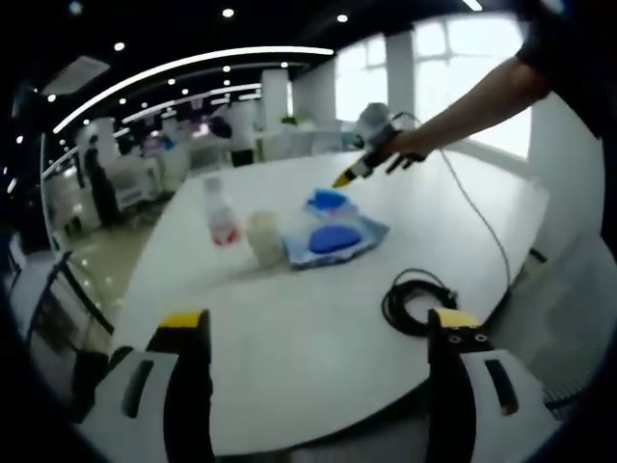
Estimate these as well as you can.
**In terms of depth, which comes first from the camera: the surface at (362, 255) or the surface at (314, 180)?**
the surface at (362, 255)

**Guess how far the surface at (297, 93) is from the lens. I need it in millimetres.**
about 5773 mm

**How far are the surface at (237, 322) and the surface at (362, 255) from each other (millimetres)?**
about 254 mm

**Depth estimate for the surface at (379, 204), please. I need it in millimetres.**
about 578 mm

